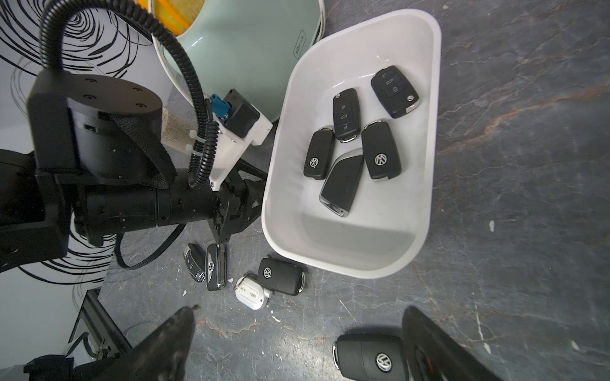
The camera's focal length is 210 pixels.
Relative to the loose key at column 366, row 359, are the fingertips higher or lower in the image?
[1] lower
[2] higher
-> 2
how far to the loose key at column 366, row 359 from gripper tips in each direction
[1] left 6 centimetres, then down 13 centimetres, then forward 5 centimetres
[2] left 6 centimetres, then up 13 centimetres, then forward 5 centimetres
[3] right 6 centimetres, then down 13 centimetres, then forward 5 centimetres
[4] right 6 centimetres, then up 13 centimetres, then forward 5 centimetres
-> 3
